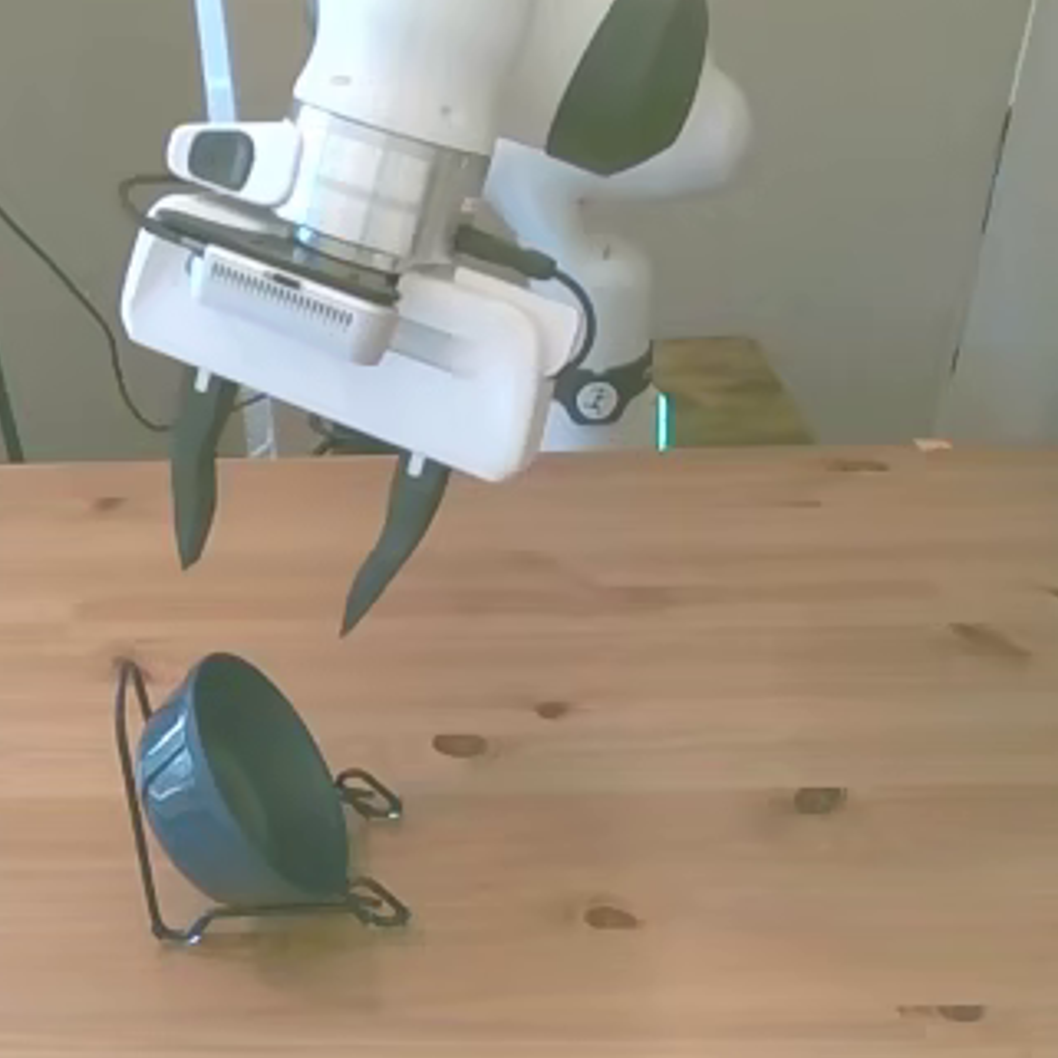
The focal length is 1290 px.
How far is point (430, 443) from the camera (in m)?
0.553
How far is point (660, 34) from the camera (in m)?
0.562
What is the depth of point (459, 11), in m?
0.489
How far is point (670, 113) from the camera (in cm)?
58.2
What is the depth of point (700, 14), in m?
0.579
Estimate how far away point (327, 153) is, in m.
0.512
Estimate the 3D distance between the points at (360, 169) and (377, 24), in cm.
5.3
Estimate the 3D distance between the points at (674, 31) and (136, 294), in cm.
26.4
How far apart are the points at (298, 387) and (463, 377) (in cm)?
7.6
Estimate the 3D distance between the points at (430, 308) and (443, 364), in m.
0.024
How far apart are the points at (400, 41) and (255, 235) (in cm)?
10.3
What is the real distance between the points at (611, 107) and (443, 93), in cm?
10.4
